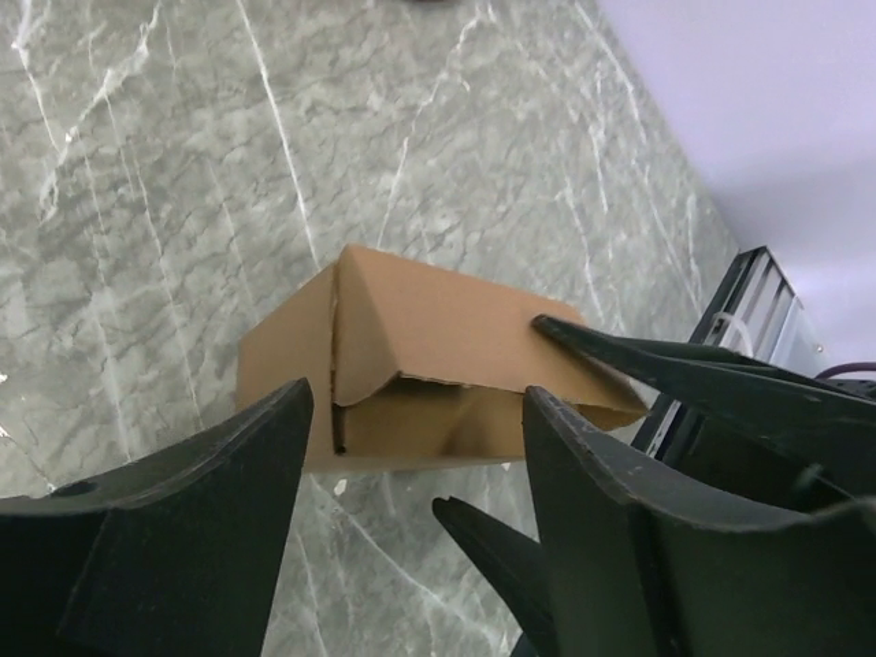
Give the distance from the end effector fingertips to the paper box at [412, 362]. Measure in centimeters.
1.0 cm.
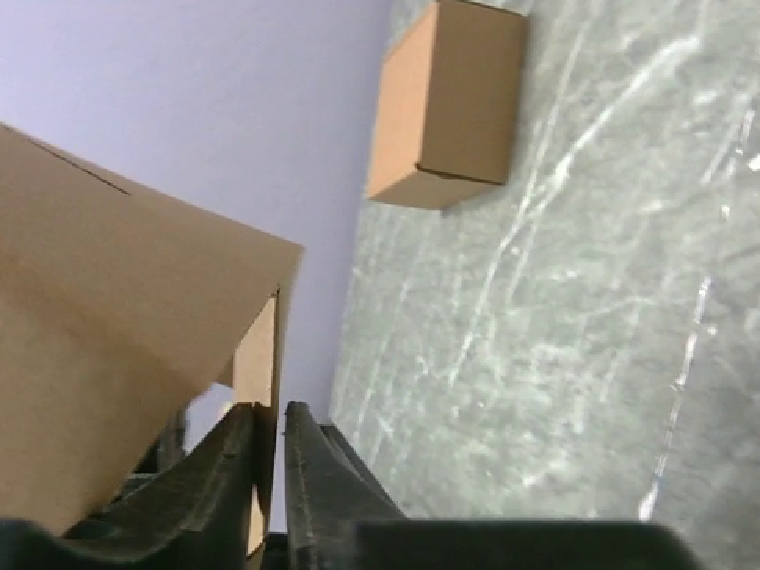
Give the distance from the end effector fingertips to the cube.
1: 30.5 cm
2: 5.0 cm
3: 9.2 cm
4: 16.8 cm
1: 30.5 cm
